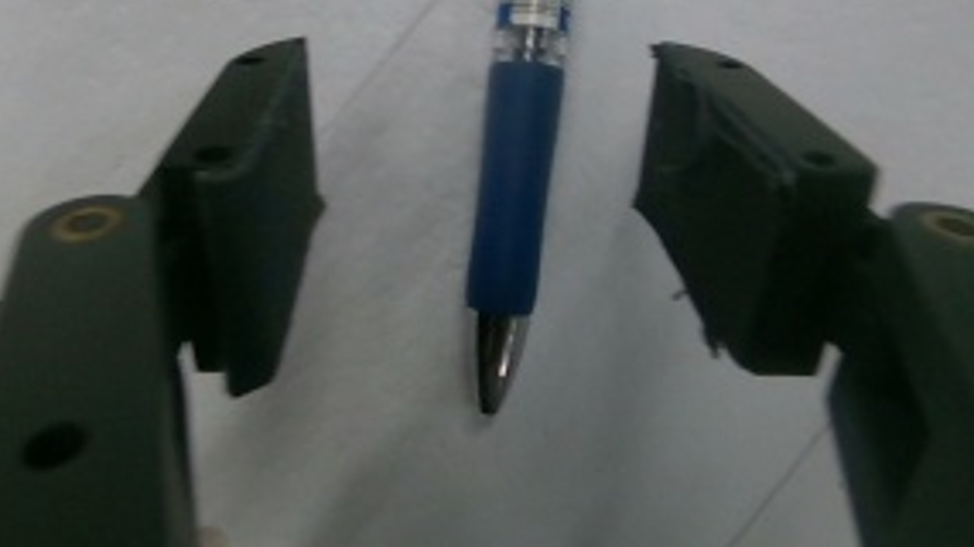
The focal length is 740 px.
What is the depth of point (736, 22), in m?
0.120
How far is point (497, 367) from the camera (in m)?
0.114
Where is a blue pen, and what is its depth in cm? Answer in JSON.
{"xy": [524, 135], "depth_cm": 11.3}
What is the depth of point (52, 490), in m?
0.049
